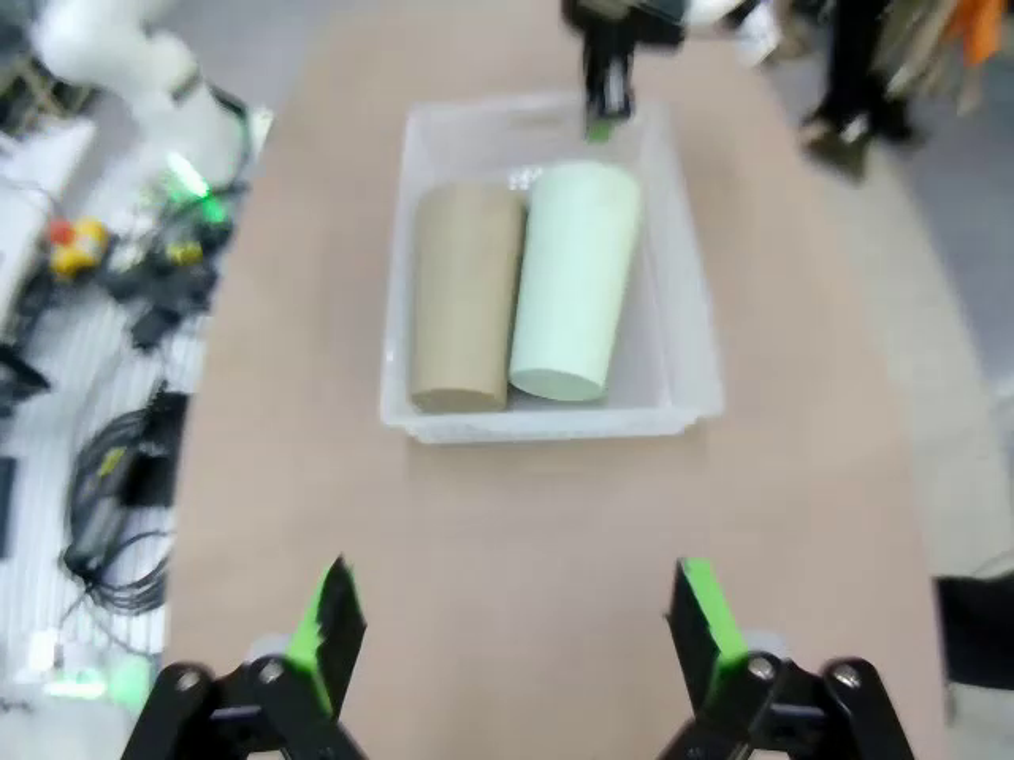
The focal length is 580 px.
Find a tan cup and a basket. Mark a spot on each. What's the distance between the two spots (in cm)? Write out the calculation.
Tan cup: at (463, 293), depth ≈ 36.5 cm
Basket: at (547, 425), depth ≈ 35.2 cm
Difference across the image ≈ 9.9 cm
Depth difference = 36.5 − 35.2 = 1.3 cm
Total distance = √(difference across the image² + depth difference²) = √(9.9² + 1.3²) = 10.0 cm
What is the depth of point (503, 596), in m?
0.37
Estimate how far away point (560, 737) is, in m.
0.33
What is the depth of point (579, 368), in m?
0.35
